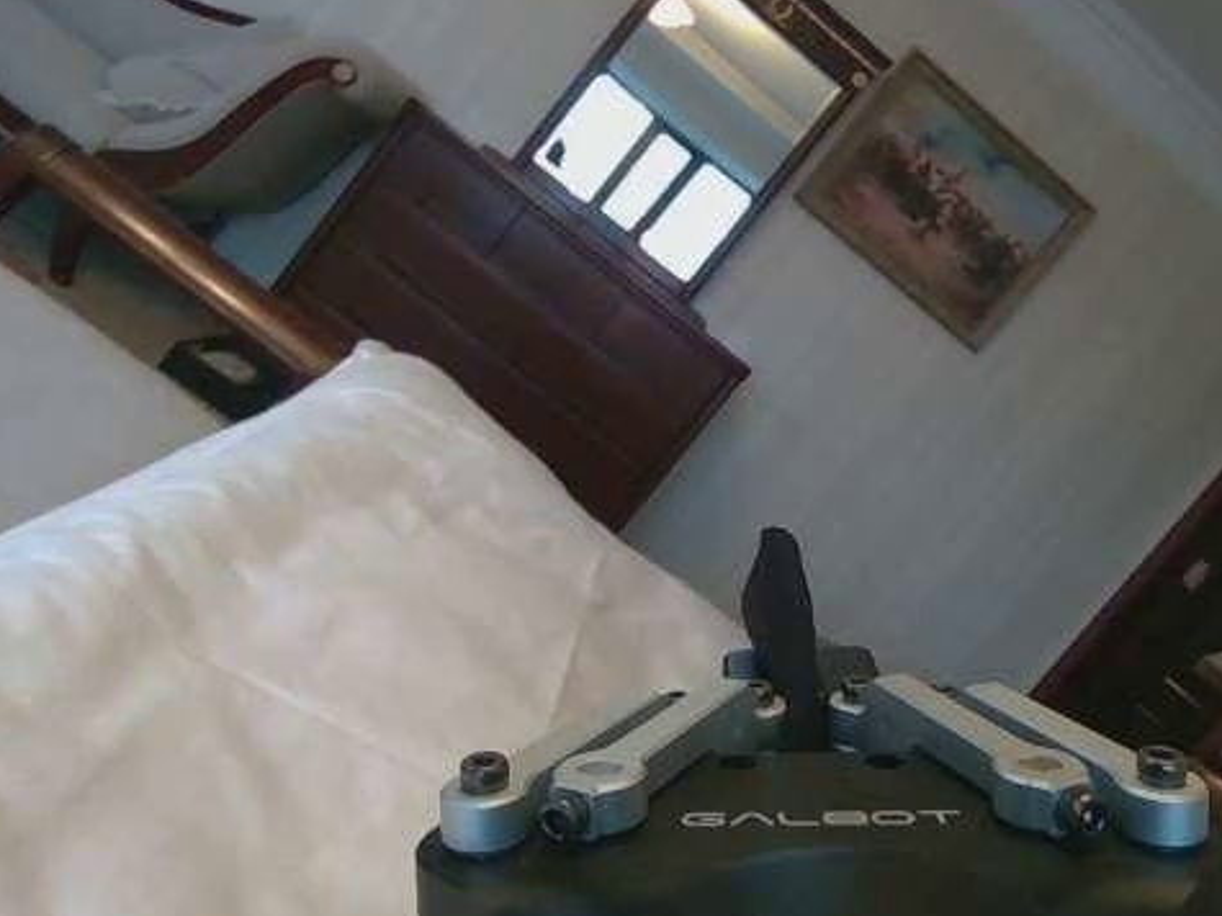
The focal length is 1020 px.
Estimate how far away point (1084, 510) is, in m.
3.499
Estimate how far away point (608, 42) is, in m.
3.058
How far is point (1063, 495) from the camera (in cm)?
348.4
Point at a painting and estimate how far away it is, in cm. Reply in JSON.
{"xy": [950, 194], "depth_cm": 328.1}
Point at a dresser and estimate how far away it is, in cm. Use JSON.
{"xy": [513, 304], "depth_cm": 274.8}
